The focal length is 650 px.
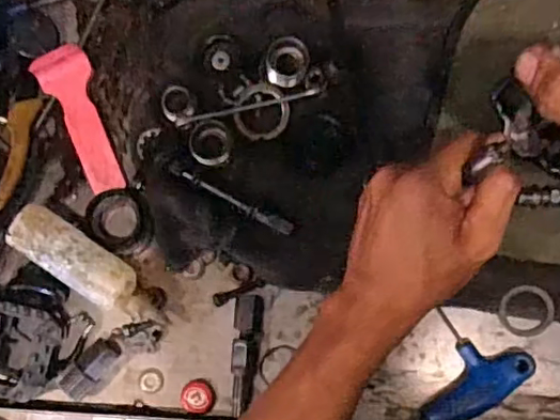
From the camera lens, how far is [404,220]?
0.38 meters

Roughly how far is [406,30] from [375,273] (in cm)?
23.4

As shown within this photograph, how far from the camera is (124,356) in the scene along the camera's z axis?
0.51 m

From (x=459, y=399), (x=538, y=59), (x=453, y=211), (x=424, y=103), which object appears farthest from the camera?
(x=424, y=103)

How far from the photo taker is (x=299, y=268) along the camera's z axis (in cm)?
51.0

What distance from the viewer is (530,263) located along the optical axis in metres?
0.50

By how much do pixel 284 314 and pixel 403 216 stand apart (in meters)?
0.17

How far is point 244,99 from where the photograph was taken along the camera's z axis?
0.54m

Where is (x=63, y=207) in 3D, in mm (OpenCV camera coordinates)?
(-181, -1, 535)

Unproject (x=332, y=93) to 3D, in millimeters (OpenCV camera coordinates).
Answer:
(41, -90, 538)

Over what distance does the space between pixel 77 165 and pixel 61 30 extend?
0.11m

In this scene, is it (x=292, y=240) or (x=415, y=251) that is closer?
(x=415, y=251)

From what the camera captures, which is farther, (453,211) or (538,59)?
(453,211)

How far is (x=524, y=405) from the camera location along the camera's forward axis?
0.48 meters

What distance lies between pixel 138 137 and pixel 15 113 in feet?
0.32

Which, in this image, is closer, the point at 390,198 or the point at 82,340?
the point at 390,198

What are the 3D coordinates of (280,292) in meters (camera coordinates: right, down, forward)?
(0.000, 0.067, 0.514)

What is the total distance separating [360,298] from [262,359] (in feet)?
0.47

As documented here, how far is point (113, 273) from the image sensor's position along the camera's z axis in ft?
1.58

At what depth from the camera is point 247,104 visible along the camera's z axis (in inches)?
21.33

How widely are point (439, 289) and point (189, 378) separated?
9.01 inches

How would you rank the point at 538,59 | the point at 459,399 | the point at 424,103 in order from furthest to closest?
the point at 424,103 → the point at 459,399 → the point at 538,59

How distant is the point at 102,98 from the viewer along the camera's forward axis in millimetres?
545
